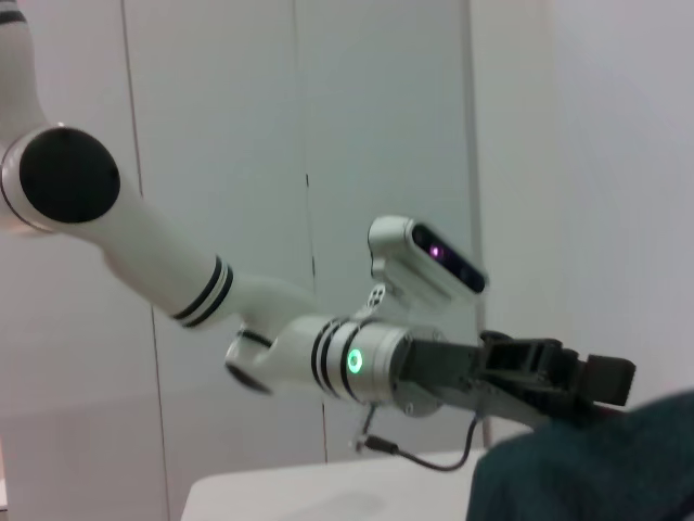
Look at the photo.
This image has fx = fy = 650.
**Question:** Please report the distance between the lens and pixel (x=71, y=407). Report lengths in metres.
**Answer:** 1.530 metres

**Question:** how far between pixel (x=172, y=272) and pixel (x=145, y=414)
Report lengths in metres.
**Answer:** 1.145 metres

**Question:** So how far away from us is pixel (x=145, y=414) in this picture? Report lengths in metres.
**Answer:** 1.540 metres

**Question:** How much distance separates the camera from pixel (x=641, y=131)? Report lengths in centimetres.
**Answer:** 83.5 centimetres

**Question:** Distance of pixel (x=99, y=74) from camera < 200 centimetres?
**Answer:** Yes

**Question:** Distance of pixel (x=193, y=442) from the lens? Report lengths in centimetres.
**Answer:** 155.2 centimetres

